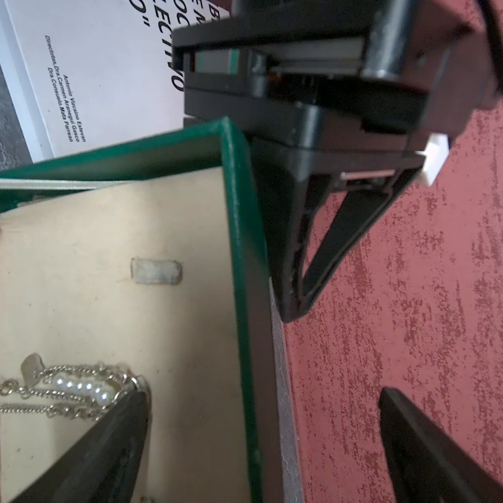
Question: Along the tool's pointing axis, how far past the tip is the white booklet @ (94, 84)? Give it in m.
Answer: 0.166 m

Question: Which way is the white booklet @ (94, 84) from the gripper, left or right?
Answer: Left

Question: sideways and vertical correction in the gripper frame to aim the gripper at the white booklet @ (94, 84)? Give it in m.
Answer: Left: 0.120 m; up: 0.094 m

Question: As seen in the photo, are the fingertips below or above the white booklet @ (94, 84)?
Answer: Below

